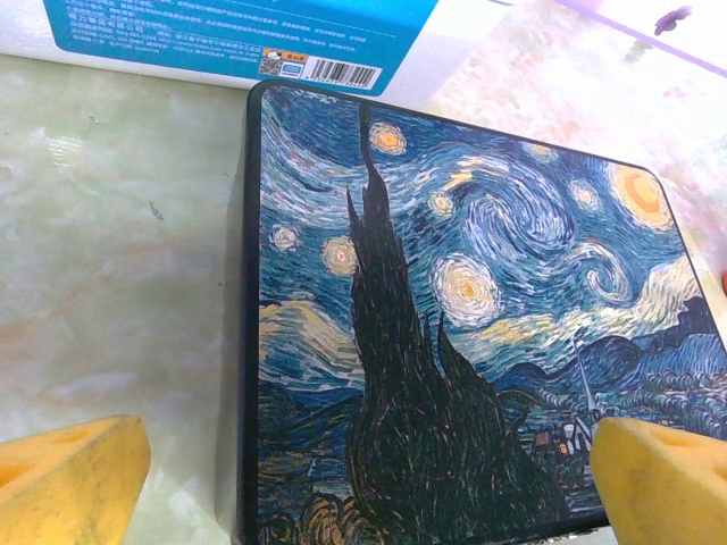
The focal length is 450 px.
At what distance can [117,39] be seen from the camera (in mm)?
222

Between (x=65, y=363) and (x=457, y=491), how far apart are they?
0.552ft

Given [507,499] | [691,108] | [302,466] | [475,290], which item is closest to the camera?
[302,466]

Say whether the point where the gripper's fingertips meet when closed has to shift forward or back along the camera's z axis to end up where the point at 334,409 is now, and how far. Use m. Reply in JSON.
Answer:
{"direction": "forward", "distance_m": 0.045}

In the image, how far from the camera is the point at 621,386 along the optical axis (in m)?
0.190

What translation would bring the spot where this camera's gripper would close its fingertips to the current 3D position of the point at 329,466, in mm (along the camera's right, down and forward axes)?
(-11, 28, 38)

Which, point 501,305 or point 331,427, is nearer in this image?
point 331,427

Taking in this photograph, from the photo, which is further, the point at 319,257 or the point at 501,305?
the point at 501,305

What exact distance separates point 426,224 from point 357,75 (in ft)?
0.465

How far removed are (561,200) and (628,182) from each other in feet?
0.205

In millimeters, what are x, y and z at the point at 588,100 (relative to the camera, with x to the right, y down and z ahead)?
(223, -169, 437)

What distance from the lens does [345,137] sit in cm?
18.4

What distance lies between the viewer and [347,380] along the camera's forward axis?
0.145m

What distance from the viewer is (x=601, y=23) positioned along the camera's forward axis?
51.8 centimetres

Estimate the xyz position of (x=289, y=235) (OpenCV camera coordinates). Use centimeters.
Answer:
(-2.6, -1.3, 15.7)

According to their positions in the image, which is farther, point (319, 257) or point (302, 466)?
point (319, 257)

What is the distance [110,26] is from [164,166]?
2.71 inches

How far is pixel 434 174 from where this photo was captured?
0.195m

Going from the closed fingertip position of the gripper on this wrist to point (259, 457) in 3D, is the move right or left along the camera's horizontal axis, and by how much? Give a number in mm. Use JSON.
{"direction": "left", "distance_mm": 31}

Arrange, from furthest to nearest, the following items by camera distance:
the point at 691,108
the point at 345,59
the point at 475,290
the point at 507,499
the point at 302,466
the point at 691,108 → the point at 345,59 → the point at 475,290 → the point at 507,499 → the point at 302,466

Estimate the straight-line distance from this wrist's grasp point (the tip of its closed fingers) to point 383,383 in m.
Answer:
0.056

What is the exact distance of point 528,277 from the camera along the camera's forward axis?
194mm

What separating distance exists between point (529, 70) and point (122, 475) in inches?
17.70

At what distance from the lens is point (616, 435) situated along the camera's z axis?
0.280 feet

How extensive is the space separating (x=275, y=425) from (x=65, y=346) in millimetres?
121

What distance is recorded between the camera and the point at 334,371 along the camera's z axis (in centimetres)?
14.5

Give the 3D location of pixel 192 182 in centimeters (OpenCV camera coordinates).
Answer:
(-9.4, -4.9, 24.4)
